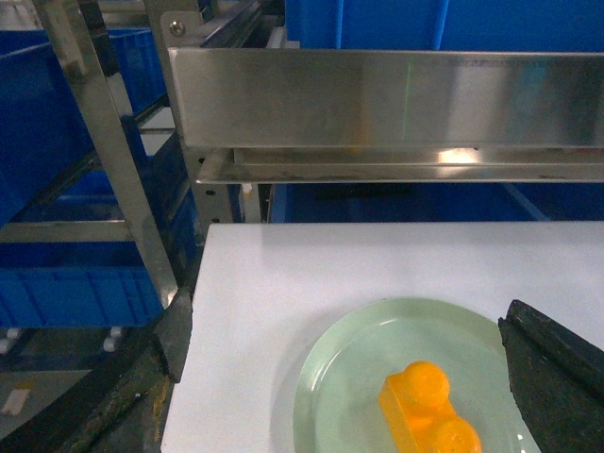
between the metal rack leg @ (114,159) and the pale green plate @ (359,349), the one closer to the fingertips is the pale green plate.
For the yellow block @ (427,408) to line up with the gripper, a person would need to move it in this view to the left.
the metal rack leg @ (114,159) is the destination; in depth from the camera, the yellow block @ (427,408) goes farther
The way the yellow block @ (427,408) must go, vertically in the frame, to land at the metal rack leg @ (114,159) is up.
